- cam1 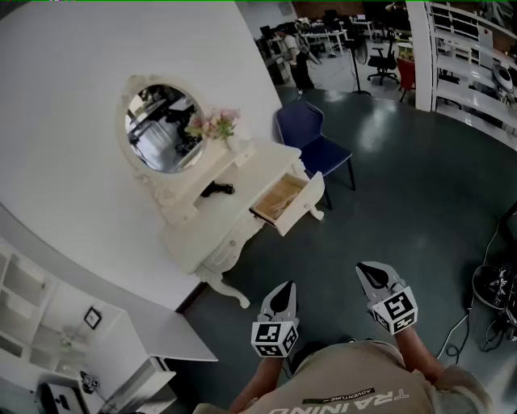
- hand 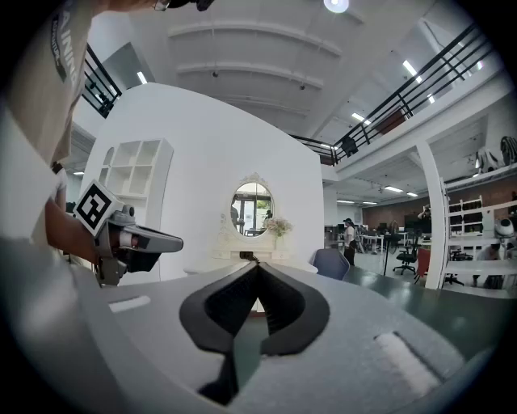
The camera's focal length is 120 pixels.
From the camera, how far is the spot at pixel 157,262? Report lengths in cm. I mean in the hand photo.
101.1
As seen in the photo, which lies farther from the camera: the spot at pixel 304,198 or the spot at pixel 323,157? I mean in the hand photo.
spot at pixel 323,157
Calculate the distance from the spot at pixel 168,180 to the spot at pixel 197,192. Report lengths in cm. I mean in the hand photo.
38.8
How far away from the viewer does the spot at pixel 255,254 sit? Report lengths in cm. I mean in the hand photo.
110.9
